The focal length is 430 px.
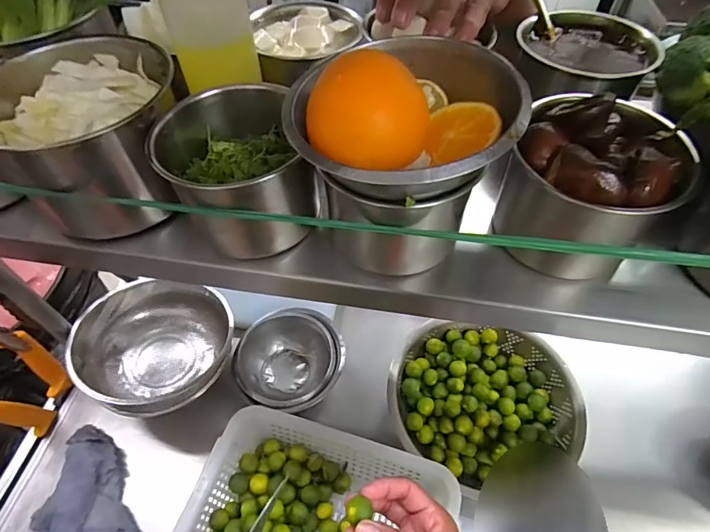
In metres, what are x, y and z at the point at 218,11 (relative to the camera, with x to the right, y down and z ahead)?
(-0.105, -0.195, 0.332)

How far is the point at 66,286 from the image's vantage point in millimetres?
1249

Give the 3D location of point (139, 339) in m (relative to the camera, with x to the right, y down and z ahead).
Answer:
(-0.348, 0.119, 0.701)

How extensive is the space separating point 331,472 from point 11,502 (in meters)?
0.469

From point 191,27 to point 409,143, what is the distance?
0.671 feet

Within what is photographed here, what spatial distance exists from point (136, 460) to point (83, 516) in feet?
0.339

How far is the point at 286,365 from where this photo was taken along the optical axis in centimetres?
72.5

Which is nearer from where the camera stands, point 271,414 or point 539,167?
point 539,167

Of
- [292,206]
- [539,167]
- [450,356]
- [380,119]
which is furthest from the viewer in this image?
[450,356]

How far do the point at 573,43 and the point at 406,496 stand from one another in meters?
0.458

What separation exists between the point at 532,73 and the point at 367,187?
23.3cm

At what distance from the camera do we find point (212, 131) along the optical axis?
0.367m

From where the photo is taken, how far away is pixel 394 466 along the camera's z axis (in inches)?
22.61

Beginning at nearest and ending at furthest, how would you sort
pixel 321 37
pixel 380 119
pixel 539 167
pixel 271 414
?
pixel 380 119
pixel 539 167
pixel 321 37
pixel 271 414

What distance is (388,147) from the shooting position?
257 millimetres

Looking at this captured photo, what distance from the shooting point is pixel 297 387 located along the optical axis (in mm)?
699

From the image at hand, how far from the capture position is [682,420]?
69.8 centimetres

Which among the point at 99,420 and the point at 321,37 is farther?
the point at 99,420

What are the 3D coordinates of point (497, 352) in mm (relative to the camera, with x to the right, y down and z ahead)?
(230, 140, 703)

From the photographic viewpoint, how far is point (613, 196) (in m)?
0.268

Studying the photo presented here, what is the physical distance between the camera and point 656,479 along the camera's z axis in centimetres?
71.5

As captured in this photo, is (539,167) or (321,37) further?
(321,37)

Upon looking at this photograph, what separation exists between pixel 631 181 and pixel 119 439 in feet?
2.514
